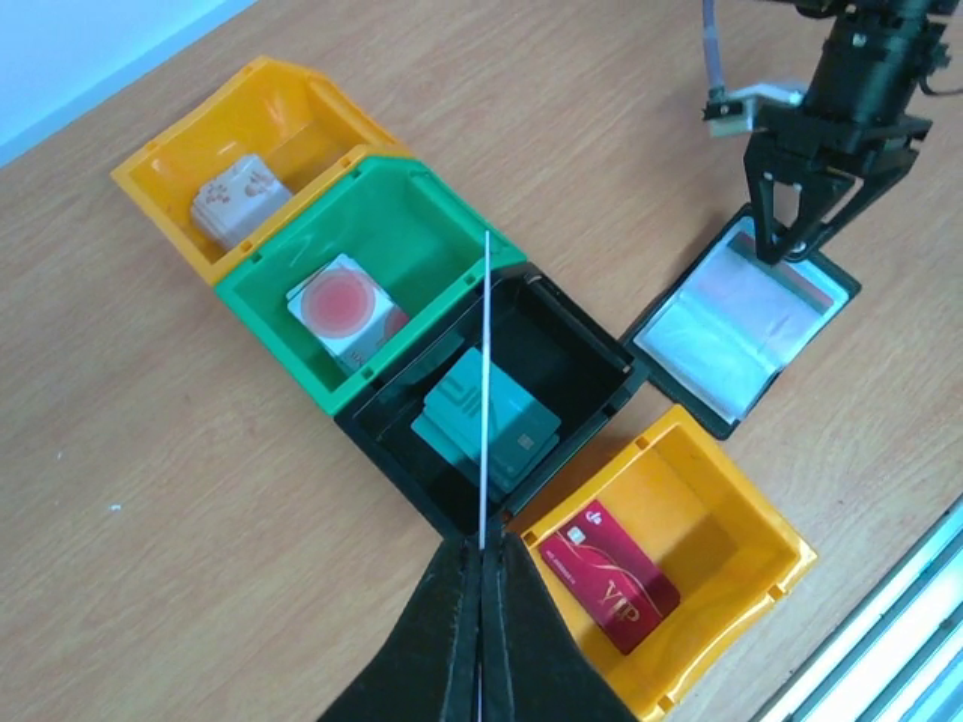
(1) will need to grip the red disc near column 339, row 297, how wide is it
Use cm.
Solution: 5.2 centimeters.
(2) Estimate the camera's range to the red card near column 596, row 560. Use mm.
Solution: 402 millimeters.
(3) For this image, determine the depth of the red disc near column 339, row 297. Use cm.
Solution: 42.6 centimeters.
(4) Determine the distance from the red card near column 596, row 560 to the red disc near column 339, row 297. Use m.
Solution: 0.258 meters.
